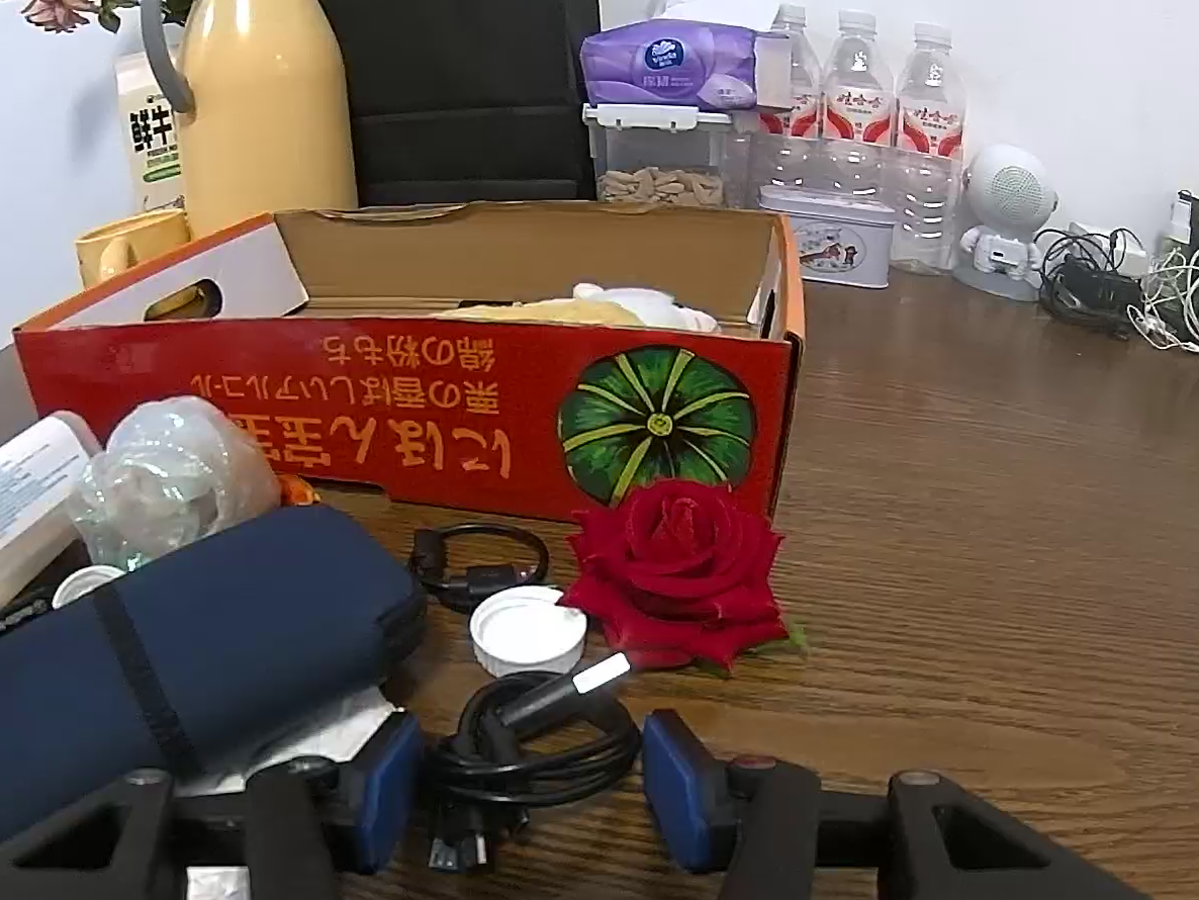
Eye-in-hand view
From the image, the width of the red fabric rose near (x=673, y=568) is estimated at 5.0 cm.
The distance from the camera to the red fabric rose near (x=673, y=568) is 18.1 cm.
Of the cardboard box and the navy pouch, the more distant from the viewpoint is the cardboard box.
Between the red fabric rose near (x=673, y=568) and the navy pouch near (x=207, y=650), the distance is 11.0 cm.
